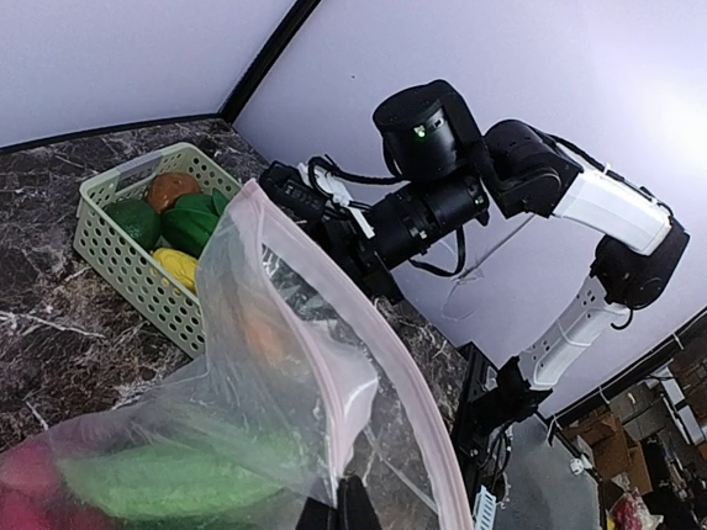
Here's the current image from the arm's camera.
Input: By how much does the camera's distance to the point at (663,480) exceed its distance to the point at (147,340)?
Output: It's 209.4 cm farther away.
Input: Looking at this photo, what's the depth of the point at (650,199)?
Output: About 39.5 cm from the camera.
Input: closer one? the point at (48,468) / the point at (585,10)
Output: The point at (48,468), I think.
Input: What distance is the point at (468,185) from the camera at?
Output: It's roughly 34.0 cm from the lens.
Input: What distance separates the point at (444,150) from the camera?
Output: 30.8 cm from the camera.
